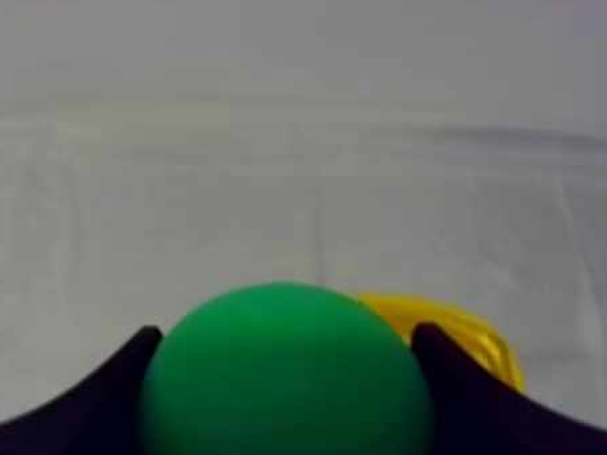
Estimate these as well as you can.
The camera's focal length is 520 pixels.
What's the camera's distance to pixel <552, 231>? (Unit: millimeters) About 421 millimeters from the camera.
What's the camera's distance to pixel <47, 172>? (Unit: millimeters) About 387 millimeters from the camera.
What's the camera's distance to pixel <65, 3>? (Unit: millimeters) About 351 millimeters from the camera.
What's the camera's distance to pixel <81, 262>? (Unit: millimeters) About 354 millimeters from the camera.
What's the camera's distance to pixel <379, 71>? (Unit: millimeters) About 435 millimeters from the camera.
What's the camera's distance to pixel <148, 377>? (Unit: millimeters) About 100 millimeters from the camera.
